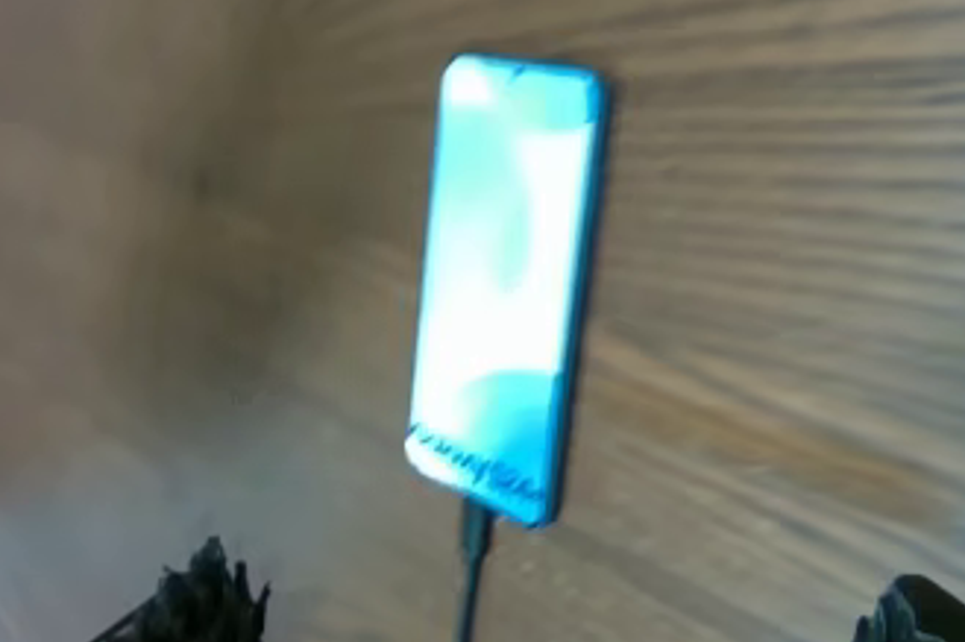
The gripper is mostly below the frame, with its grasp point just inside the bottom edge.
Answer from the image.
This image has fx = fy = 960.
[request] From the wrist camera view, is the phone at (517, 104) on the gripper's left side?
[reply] Yes.
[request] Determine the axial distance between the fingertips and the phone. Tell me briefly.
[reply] Approx. 24.4 centimeters.
